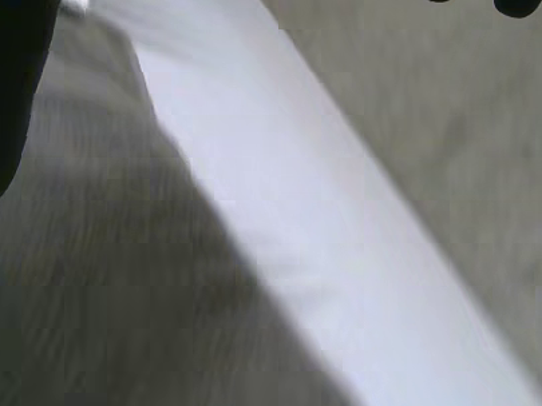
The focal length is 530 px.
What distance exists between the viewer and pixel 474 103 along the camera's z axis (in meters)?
0.63

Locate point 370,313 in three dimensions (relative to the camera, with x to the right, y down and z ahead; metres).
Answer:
(0.074, 0.082, 0.399)

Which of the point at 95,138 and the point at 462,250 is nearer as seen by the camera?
the point at 95,138

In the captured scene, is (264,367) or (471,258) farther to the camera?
(471,258)

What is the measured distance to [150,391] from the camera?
0.22m

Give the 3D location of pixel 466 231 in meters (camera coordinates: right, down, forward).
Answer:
(0.233, 0.034, 0.631)

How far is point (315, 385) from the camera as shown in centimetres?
29.7

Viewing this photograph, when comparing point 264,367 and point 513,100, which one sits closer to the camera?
point 264,367

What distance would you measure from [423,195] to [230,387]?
1.547 feet

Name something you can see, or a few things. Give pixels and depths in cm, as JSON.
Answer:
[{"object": "grey towel", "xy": [52, 341], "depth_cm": 20.1}]

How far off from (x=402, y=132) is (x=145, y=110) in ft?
1.37

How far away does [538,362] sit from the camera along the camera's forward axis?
0.58 metres

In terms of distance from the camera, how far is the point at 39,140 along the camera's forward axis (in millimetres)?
258

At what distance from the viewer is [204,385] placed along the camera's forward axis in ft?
0.79

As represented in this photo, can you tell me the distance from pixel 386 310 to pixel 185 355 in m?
0.22

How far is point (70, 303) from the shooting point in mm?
216

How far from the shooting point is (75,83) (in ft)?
1.02

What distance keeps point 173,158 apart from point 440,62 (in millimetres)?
446
